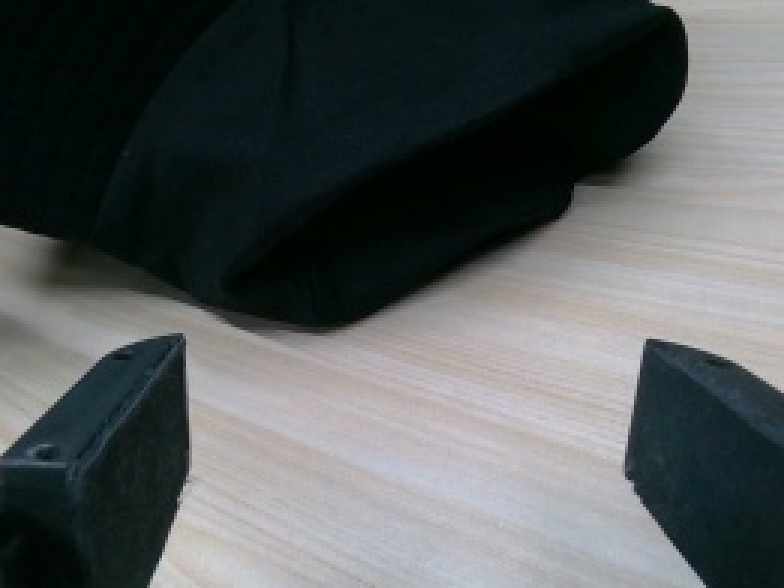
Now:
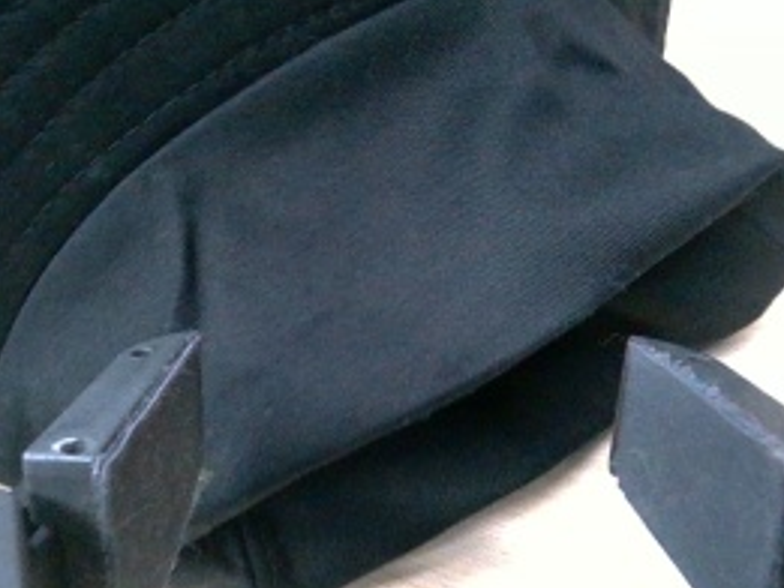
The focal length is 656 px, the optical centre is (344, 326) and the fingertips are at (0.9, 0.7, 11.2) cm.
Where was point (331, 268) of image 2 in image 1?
[386, 54]
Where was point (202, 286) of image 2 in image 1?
[299, 65]
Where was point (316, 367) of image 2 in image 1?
[379, 110]
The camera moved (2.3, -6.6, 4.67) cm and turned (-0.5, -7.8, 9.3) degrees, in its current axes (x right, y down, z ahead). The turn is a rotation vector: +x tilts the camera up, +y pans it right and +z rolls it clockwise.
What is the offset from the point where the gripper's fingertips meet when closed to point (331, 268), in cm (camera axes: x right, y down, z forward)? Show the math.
Same point in image 1: (386, 54)
Lens distortion: small
Without the rotation = (386, 54) rotated by (0.5, 7.8, -9.3) degrees = (431, 33)
Disparity in y = 33 - 268 = -235 px
Pixels from centre = 33 - 326 = -293 px
Depth = (focal length * move down - pixels from centre * move ahead) / disparity = (656 * (-6.6) - (-293) * 4.67) / (-235) = (-4329.6 - (-1368.31)) / (-235) = -2961.29 / (-235) = 12.6 cm
Right of the camera = (x - centre x) * depth / focal length = (331 - 344) * 12.6 / 656 = -0.2 cm
Down from the camera = (y - centre y) * depth / focal length = (268 - 326) * 12.6 / 656 = -1.1 cm
Offset = (right, down, depth) - fingertips = (-0.2, -1.1, 12.6) - (0.9, 0.7, 11.2) = (-1.1, -1.8, 1.4) cm
Would the fingertips close on that exact spot? no
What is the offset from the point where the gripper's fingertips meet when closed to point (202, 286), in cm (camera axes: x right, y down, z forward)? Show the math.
Same point in image 1: (299, 65)
Lens distortion: small
Without the rotation = (299, 65) rotated by (0.5, 7.8, -9.3) degrees = (346, 63)
Disparity in y = 63 - 286 = -223 px
Pixels from centre = 63 - 326 = -263 px
Depth = (focal length * move down - pixels from centre * move ahead) / disparity = (656 * (-6.6) - (-263) * 4.67) / (-223) = (-4329.6 - (-1228.21)) / (-223) = -3101.39 / (-223) = 13.9 cm
Right of the camera = (x - centre x) * depth / focal length = (202 - 344) * 13.9 / 656 = -3.0 cm
Down from the camera = (y - centre y) * depth / focal length = (286 - 326) * 13.9 / 656 = -0.8 cm
Offset = (right, down, depth) - fingertips = (-3.0, -0.8, 13.9) - (0.9, 0.7, 11.2) = (-3.9, -1.5, 2.7) cm
Would the fingertips close on that exact spot? no
